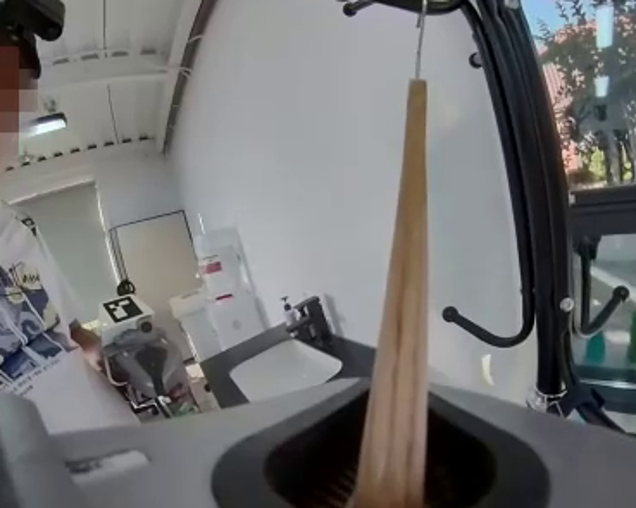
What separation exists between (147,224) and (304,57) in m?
3.592

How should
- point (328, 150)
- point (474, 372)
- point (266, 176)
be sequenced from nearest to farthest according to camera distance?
point (474, 372), point (328, 150), point (266, 176)

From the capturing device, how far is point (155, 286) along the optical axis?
3.386 metres

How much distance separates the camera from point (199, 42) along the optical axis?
166.4 centimetres

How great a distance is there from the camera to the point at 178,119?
2729 mm

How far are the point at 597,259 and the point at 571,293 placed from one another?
0.573 m

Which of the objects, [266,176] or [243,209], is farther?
[243,209]

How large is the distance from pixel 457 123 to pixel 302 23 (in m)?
0.660

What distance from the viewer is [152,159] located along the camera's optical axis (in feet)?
12.122

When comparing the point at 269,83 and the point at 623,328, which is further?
the point at 269,83

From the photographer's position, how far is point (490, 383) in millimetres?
486

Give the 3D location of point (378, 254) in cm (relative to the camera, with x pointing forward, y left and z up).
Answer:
(68.1, -15.9, 0.0)

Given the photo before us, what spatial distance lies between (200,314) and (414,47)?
8.001 ft

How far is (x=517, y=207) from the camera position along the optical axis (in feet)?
0.531

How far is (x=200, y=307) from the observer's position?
235.8 cm

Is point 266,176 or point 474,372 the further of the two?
point 266,176

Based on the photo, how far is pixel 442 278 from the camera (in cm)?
52.6

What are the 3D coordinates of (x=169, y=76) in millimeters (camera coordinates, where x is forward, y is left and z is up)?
(2012, 1399, 1530)

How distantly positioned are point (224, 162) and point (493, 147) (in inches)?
61.19

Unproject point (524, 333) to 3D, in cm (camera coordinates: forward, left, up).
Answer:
(18.3, -18.4, -7.6)

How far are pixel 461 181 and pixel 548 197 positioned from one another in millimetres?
324

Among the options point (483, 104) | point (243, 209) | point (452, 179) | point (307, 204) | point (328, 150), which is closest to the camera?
point (483, 104)

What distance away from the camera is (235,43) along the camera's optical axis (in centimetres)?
113.7
